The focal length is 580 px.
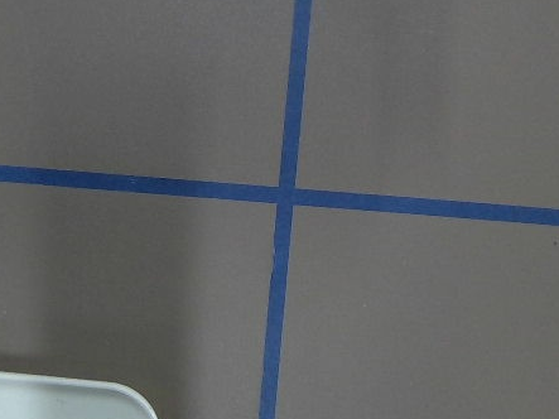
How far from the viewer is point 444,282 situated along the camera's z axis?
1.169ft

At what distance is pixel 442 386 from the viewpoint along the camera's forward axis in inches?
14.05

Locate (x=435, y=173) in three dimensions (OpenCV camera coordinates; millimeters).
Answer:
(94, -21, 356)

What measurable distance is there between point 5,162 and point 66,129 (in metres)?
0.04

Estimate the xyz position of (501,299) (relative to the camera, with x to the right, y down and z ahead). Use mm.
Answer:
(134, 55, 358)

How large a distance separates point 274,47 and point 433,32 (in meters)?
0.10

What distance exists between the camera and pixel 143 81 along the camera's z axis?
0.35 m

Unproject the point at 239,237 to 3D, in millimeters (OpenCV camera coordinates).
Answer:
(-25, 17, 351)

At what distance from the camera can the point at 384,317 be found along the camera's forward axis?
355mm

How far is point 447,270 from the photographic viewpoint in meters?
0.36

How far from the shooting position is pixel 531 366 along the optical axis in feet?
1.18

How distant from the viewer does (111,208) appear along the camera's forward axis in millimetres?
348

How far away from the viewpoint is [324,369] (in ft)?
1.16

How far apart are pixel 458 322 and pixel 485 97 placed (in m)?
0.14

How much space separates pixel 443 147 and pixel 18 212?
260 millimetres

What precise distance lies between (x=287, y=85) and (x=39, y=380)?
0.23 m

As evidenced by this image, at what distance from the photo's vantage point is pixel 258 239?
352 millimetres

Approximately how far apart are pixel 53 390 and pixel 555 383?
12.05 inches
